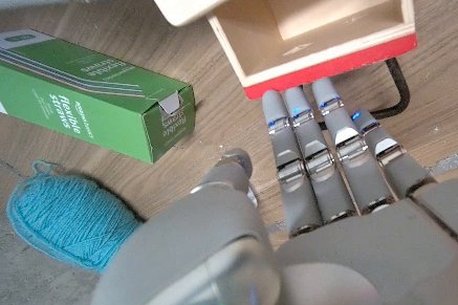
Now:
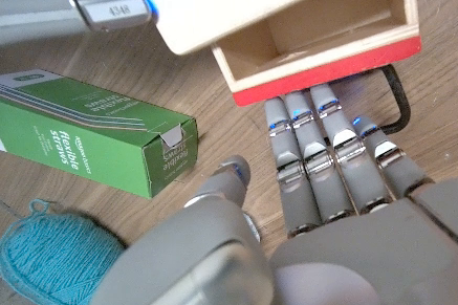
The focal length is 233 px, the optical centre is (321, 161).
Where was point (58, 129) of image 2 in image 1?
[57, 93]
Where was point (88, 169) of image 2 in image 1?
[90, 133]
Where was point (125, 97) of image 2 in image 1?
[120, 62]
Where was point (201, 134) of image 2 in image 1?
[198, 102]
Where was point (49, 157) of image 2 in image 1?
[51, 121]
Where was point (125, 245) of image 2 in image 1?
[129, 207]
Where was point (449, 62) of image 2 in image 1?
[443, 37]
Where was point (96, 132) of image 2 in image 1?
[96, 98]
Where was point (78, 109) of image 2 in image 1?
[74, 73]
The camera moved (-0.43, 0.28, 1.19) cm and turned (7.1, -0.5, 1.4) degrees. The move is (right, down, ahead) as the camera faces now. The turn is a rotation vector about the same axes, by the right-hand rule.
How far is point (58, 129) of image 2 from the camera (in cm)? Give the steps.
Match in image 1: (57, 93)
Lens distortion: small, but non-square pixels can throw off triangulation
Estimated depth ≈ 22.3 cm
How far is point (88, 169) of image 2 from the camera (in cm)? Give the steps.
Match in image 1: (90, 133)
Lens distortion: small
Without the rotation = (90, 133) rotated by (-7.1, 0.5, -1.4) degrees = (95, 168)
Shift in x = 95 - 88 = 7 px, too small to triangulate
Estimated depth ≈ 24.0 cm
